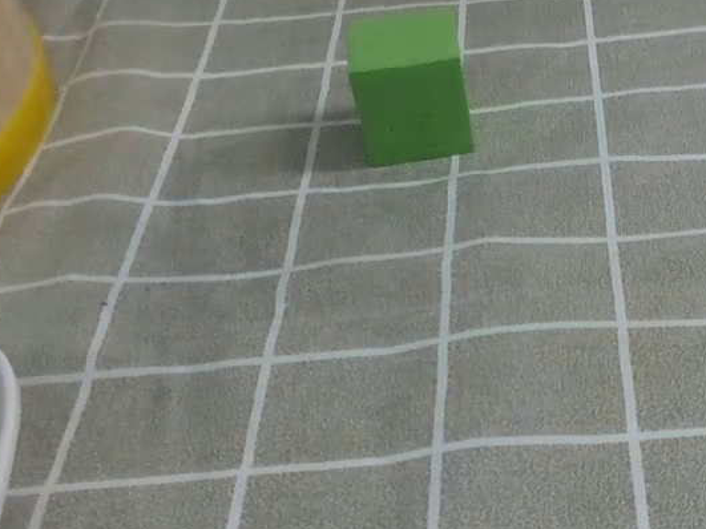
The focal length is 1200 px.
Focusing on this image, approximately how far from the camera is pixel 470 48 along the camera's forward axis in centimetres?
45.4

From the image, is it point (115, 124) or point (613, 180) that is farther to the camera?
point (115, 124)

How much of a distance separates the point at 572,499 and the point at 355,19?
26.3 centimetres

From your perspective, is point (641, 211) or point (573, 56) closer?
point (641, 211)

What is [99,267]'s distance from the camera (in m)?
0.385

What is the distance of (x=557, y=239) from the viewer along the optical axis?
1.164 ft

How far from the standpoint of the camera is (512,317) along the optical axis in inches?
13.03

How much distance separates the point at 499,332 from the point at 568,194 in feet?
0.216

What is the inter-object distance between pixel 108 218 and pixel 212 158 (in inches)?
1.63

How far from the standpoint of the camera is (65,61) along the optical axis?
1.622ft

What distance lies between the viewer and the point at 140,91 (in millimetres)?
467

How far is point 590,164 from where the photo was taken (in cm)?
38.2

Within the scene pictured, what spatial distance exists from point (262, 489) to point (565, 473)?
74 mm

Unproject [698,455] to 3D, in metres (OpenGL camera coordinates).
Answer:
(0.082, -0.046, -0.279)

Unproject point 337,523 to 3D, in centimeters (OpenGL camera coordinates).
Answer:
(-0.4, -6.1, -28.6)

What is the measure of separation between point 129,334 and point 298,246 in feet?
0.184

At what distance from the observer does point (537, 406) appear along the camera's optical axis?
0.302 metres

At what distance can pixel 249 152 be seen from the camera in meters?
0.423

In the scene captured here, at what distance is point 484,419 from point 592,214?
3.53 inches

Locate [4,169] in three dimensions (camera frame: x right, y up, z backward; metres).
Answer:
(-0.112, 0.030, -0.426)
